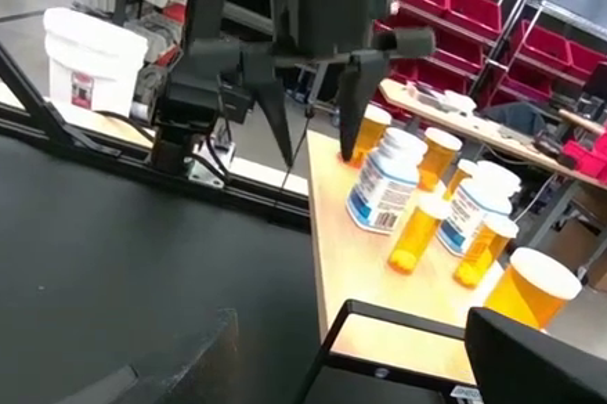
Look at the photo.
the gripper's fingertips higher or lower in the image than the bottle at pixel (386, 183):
lower
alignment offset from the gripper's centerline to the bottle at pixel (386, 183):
right by 5.5 cm / down by 2.6 cm
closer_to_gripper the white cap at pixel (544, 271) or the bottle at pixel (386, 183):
white cap
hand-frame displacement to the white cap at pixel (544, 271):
right by 14.4 cm / down by 6.2 cm / forward by 17.3 cm
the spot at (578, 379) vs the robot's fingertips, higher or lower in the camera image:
lower
